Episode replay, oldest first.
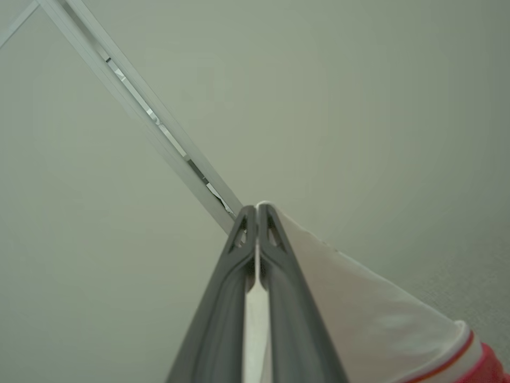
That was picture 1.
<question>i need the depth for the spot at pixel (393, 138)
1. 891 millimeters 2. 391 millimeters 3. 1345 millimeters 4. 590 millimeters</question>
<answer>4.</answer>
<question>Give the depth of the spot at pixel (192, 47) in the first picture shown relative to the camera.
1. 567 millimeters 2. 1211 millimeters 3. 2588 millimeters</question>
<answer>1.</answer>
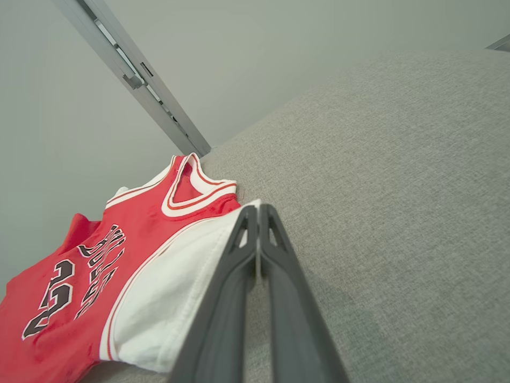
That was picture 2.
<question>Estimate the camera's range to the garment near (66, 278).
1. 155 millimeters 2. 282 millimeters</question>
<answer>2.</answer>
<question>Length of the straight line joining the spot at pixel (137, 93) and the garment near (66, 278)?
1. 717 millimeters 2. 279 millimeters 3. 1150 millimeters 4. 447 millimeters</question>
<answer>4.</answer>
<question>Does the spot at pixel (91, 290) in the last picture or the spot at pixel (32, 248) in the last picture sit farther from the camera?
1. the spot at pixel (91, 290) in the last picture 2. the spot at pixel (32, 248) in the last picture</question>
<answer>2.</answer>
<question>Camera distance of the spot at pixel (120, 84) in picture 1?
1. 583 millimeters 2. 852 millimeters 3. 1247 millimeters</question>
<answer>1.</answer>
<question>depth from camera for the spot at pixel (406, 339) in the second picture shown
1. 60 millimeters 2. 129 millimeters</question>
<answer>2.</answer>
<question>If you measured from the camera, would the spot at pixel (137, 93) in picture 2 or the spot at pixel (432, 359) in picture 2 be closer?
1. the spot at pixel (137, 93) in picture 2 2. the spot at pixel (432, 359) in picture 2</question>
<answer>2.</answer>
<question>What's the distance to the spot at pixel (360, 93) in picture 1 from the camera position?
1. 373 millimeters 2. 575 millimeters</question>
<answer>2.</answer>
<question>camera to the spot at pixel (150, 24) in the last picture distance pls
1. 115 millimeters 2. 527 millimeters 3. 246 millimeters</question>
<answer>2.</answer>
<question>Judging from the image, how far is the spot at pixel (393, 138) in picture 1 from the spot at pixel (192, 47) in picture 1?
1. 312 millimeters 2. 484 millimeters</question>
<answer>2.</answer>
